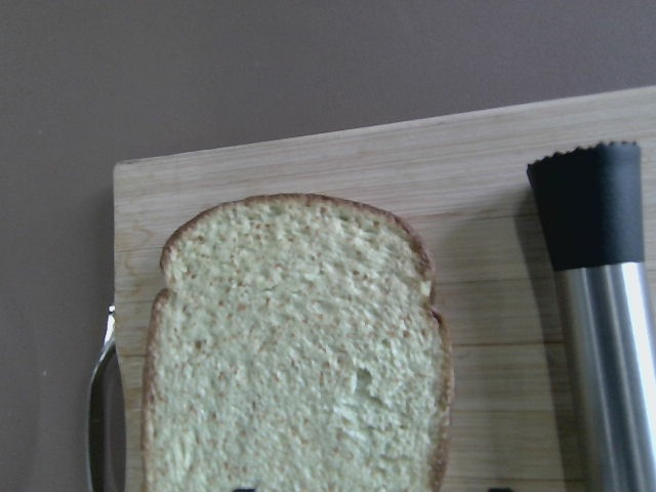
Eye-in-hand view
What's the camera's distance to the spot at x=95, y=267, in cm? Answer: 22.9
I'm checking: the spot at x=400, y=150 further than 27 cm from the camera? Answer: no
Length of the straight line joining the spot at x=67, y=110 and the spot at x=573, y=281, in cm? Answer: 24.4
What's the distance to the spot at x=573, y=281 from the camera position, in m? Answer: 0.141
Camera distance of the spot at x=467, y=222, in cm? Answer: 17.3
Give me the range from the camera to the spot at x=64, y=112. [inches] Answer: 9.6
